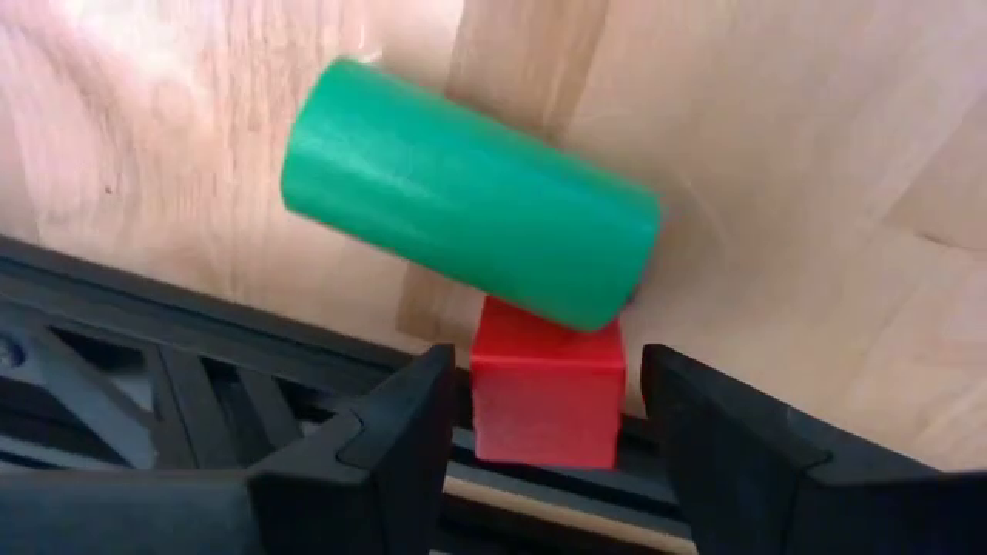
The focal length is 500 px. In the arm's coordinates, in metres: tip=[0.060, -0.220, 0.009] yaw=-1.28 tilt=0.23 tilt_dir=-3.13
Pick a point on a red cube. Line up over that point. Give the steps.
Red cube: at (549, 396)
Going straight down, the gripper lands at: (543, 369)
Offset right in the picture ≈ 0.000 m
Offset up in the picture ≈ 0.005 m (measured in the arm's xy plane; from this camera angle, the point appears below the landing spot)
Picture right, in the arm's axes = (cos(yaw), sin(yaw)) = (cos(-1.28), sin(-1.28)) = (0.287, -0.958)
Picture up, in the arm's axes = (-sin(yaw), cos(yaw)) = (0.958, 0.287)
Move = offset right * picture right + offset up * picture up = 0.000 * (0.287, -0.958) + 0.005 * (0.958, 0.287) = (0.005, 0.001) m
Goal = tip + move = (0.060, -0.220) + (0.005, 0.001) = (0.065, -0.219) m
Length of the move = sqrt(0.005^2 + 0.001^2) = 0.005 m
Lined up already (within 0.02 m)? 0.005 < 0.02, so yes
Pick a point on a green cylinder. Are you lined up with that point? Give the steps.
Green cylinder: at (461, 195)
Going straight down, the gripper lands at: (543, 369)
Offset right in the picture ≈ -0.015 m
Offset up in the picture ≈ 0.045 m
Picture right, in the arm's axes = (cos(yaw), sin(yaw)) = (cos(-1.28), sin(-1.28)) = (0.287, -0.958)
Picture up, in the arm's axes = (-sin(yaw), cos(yaw)) = (0.958, 0.287)
Move = offset right * picture right + offset up * picture up = -0.015 * (0.287, -0.958) + 0.045 * (0.958, 0.287) = (0.039, 0.027) m
Goal = tip + move = (0.060, -0.220) + (0.039, 0.027) = (0.099, -0.193) m
Length of the move = sqrt(0.039^2 + 0.027^2) = 0.047 m
Lined up (within 0.02 m)? 0.047 >= 0.02, so no
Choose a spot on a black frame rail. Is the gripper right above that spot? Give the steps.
Black frame rail: at (184, 384)
Going straight down, the gripper lands at: (543, 369)
Offset right in the picture ≈ -0.076 m
Offset up in the picture ≈ 0.000 m
Picture right, in the arm's axes = (cos(yaw), sin(yaw)) = (cos(-1.28), sin(-1.28)) = (0.287, -0.958)
Picture up, in the arm's axes = (-sin(yaw), cos(yaw)) = (0.958, 0.287)
Move = offset right * picture right + offset up * picture up = -0.076 * (0.287, -0.958) + 0.000 * (0.958, 0.287) = (-0.022, 0.073) m
Goal = tip + move = (0.060, -0.220) + (-0.022, 0.073) = (0.038, -0.147) m
Length of the move = sqrt((-0.022)^2 + 0.073^2) = 0.076 m
Lined up (within 0.02 m)? 0.076 >= 0.02, so no
